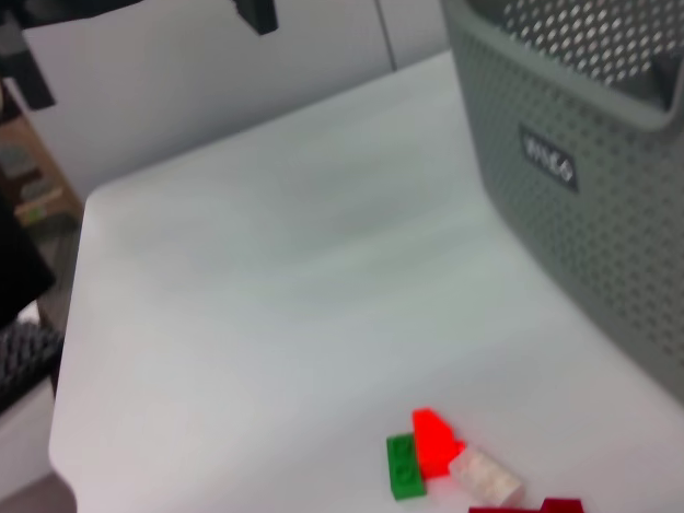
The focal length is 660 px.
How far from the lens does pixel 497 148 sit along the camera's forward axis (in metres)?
0.397

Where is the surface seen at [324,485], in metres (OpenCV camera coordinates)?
(-0.009, 0.117, 0.339)

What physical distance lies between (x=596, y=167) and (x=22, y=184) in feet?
8.729

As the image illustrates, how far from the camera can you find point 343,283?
0.466 m

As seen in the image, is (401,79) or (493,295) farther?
(401,79)

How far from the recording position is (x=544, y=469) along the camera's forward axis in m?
0.309

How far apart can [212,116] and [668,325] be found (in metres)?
0.576

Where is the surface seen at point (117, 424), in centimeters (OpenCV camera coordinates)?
(-14.1, 10.6, 42.4)

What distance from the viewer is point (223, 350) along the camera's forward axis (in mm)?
449

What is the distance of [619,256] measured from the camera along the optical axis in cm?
29.7

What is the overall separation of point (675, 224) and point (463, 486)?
15.1 cm

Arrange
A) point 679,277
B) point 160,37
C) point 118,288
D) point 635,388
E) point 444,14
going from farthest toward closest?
point 160,37, point 118,288, point 444,14, point 635,388, point 679,277

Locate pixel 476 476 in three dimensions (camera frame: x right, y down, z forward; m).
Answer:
(0.062, 0.102, 0.307)

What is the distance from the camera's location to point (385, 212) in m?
0.520

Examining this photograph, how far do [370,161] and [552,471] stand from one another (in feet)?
1.142

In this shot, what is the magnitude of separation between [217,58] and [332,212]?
275 millimetres

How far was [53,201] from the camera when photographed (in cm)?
231.3

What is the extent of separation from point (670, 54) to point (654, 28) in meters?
0.026

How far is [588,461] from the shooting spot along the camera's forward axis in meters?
0.306

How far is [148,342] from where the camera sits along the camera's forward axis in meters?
0.481

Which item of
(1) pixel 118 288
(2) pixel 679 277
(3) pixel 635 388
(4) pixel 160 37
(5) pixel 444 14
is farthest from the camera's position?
(4) pixel 160 37

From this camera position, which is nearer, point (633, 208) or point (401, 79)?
point (633, 208)
